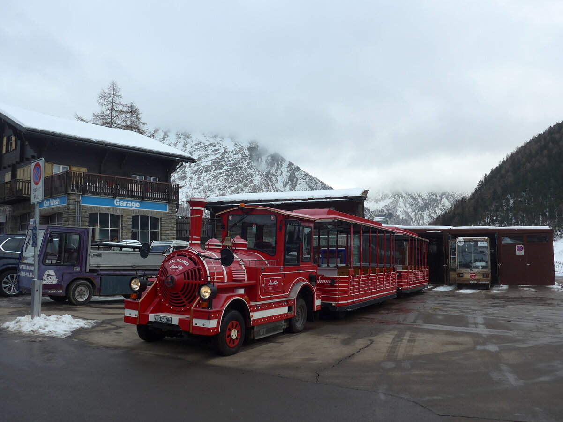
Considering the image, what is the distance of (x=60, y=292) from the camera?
12.7 m

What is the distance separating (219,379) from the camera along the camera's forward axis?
578cm

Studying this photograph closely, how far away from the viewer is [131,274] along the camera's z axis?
14.2 metres

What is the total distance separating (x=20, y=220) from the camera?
2671cm

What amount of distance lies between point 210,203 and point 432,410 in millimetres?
24170

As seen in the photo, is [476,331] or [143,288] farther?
[476,331]

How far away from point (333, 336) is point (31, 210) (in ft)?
72.4

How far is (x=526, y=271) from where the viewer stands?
24.7m

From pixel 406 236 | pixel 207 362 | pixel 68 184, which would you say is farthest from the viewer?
pixel 68 184

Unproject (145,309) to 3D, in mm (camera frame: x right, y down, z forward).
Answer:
(-2196, 1583, 7503)

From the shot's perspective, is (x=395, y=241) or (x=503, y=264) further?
(x=503, y=264)

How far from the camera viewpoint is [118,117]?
135ft

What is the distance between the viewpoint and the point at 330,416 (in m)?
4.61

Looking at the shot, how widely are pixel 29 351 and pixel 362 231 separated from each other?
835 cm

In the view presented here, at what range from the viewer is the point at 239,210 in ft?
29.2

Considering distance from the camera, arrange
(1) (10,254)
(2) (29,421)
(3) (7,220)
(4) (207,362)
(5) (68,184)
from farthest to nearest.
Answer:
(3) (7,220) > (5) (68,184) > (1) (10,254) > (4) (207,362) > (2) (29,421)

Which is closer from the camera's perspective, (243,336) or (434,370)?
(434,370)

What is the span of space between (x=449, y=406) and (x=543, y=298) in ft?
49.0

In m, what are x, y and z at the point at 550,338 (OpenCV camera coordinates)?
(5.24, 2.49, 9.07)

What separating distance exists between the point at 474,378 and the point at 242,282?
11.9ft

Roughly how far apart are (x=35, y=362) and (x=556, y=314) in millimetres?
12678

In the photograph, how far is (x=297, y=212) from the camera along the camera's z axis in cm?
1091

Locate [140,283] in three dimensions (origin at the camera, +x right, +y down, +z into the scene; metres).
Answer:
(-2.38, 1.23, 7.87)
